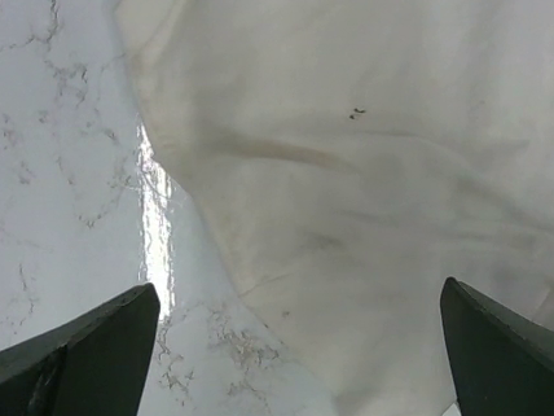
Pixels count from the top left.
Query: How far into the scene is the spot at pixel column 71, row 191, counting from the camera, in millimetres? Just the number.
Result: 274
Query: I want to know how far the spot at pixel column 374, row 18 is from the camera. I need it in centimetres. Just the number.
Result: 26.8
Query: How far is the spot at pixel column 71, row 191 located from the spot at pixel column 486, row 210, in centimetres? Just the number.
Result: 23.2
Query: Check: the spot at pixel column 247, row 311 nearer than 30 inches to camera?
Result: yes
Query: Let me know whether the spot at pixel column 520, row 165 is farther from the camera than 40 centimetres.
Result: no
